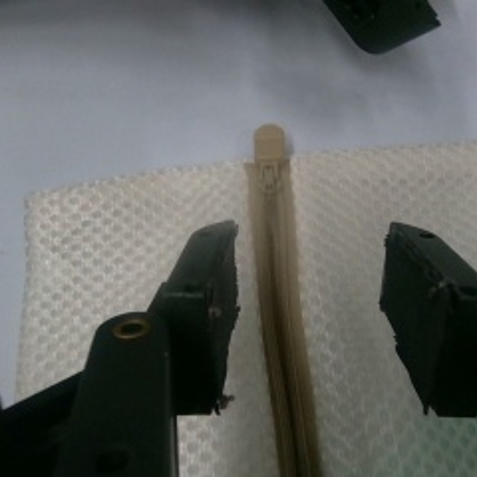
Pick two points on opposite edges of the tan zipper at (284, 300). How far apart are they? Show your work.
Real size ~ 1.2 cm
Endpoints: (259, 303), (298, 299)
Size in the image = sqrt((298 - 259)**2 + (303 - 299)**2) = 39 px
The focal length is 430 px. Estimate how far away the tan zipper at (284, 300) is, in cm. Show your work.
Distance = focal length * real size / size in the image = 430 * 1.2 / 39 = 13.2 cm
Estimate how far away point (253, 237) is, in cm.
14.1
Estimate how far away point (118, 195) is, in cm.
14.5
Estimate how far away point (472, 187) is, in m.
0.147
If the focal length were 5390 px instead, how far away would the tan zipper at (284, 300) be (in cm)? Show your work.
Distance = focal length * real size / size in the image = 5390 * 1.2 / 39 = 165.8 cm
